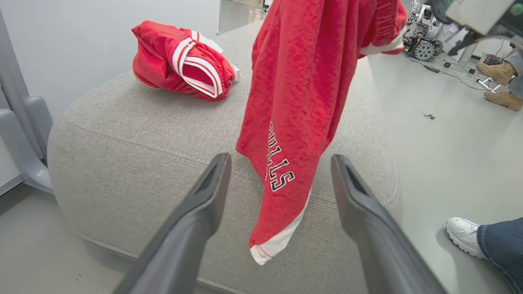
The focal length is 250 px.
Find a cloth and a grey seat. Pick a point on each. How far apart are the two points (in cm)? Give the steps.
Cloth: pixel (180, 64), depth ≈ 33.4 cm
Grey seat: pixel (137, 136), depth ≈ 34.3 cm
Difference across the image ≈ 11.6 cm
Depth difference = 34.3 - 33.4 = 0.9 cm
Total distance = √(difference across the image² + depth difference²) = √(11.6² + 0.9²) = 11.6 cm
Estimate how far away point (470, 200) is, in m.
0.89
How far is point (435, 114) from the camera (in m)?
1.55
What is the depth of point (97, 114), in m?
0.36
